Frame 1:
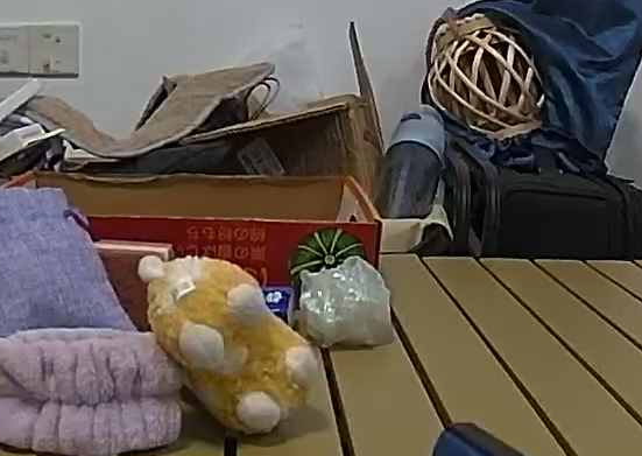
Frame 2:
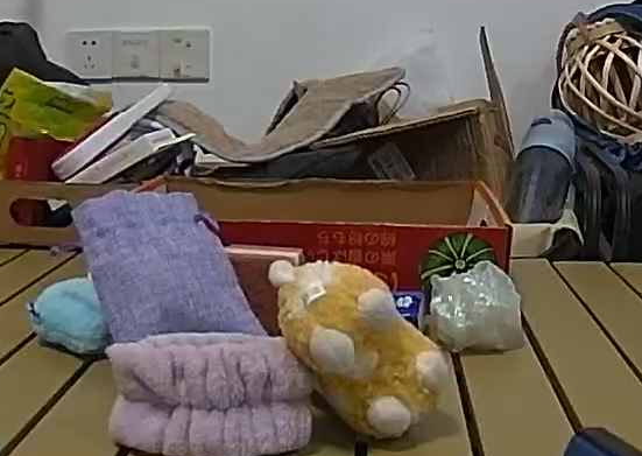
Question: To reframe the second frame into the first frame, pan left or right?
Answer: right

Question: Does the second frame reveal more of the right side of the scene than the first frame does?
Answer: no

